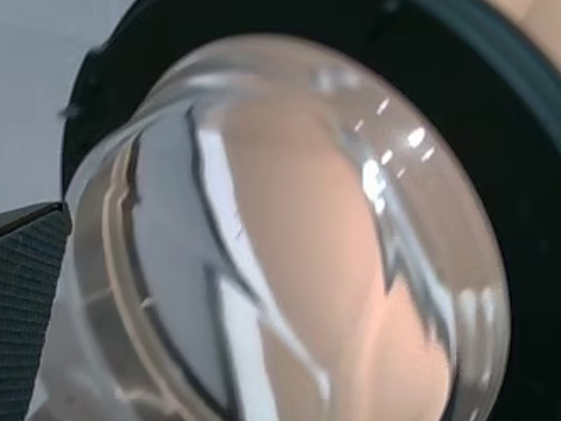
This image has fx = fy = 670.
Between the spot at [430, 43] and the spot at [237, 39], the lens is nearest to the spot at [430, 43].
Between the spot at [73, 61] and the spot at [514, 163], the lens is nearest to the spot at [514, 163].
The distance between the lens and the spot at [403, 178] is 12.1 inches.
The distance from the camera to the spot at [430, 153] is 12.0 inches.
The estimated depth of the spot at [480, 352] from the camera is 12.4 inches.
